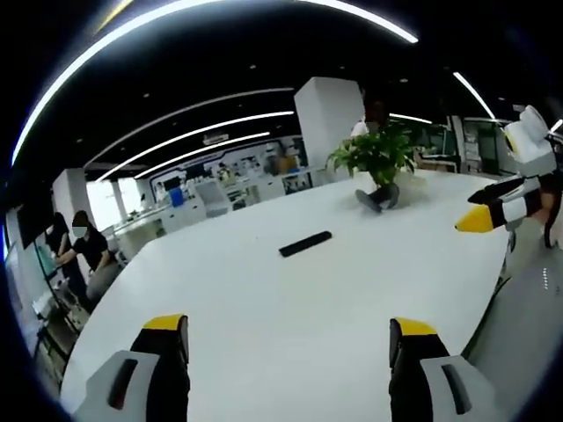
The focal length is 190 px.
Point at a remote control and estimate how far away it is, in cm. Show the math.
Location: (305, 244)
Edge pixels: (279, 254), (331, 233)
Size in the image = √((331 - 279)² + (254 - 233)²) = 56 px
Real size ≈ 15.3 cm
Distance = focal length · real size / size in the image = 190 · 15.3 / 56 = 51.9 cm
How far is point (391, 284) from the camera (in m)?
0.280
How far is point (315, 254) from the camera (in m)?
0.440
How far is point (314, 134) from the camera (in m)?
3.095
